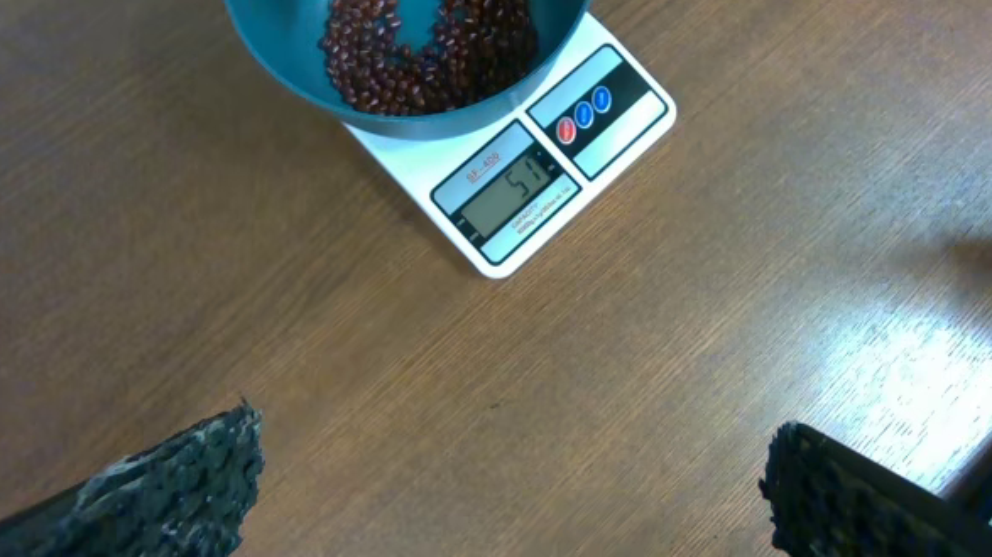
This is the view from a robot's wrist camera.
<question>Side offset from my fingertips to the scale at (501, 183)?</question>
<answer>Left 1.2 centimetres</answer>
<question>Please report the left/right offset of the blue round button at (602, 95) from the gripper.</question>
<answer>Right 4.7 centimetres</answer>
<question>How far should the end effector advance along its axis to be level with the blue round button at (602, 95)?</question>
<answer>~26.1 centimetres</answer>
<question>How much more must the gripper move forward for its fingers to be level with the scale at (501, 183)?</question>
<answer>~22.6 centimetres</answer>
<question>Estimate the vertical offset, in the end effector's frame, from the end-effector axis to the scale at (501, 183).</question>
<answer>Down 2.8 centimetres</answer>
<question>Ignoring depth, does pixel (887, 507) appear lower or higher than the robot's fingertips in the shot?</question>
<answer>Lower</answer>
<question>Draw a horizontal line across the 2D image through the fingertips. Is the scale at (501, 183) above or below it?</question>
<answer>Above</answer>
